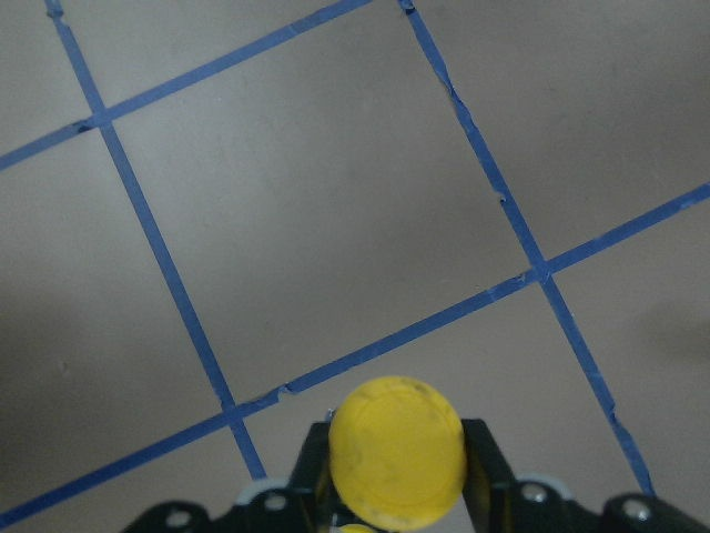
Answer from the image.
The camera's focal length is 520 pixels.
- How far from the camera would you say the spot at pixel column 427, row 214 is? No need to be exact.
- About 37 cm
- How far is the spot at pixel column 273, row 343 from the spot at pixel column 673, row 70? No need to be exact.
- About 35 cm
- What distance is the spot at pixel column 205, row 64 from the camera at? No need to be exact.
- About 38 cm
- Estimate how far from the lens the spot at pixel column 273, row 343 is. No need to be exact.
- About 37 cm
- How far off is the spot at pixel column 673, row 70 from whoever took this picture? No need to be exact.
- About 37 cm
